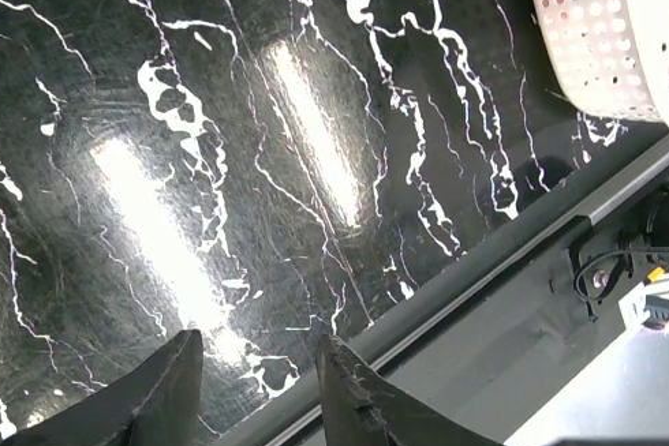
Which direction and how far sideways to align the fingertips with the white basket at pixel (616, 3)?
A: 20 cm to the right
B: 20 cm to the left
A
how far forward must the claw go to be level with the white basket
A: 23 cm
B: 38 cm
A
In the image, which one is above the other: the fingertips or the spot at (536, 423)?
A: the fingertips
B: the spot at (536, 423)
A
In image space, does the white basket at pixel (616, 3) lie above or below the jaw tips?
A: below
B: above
B
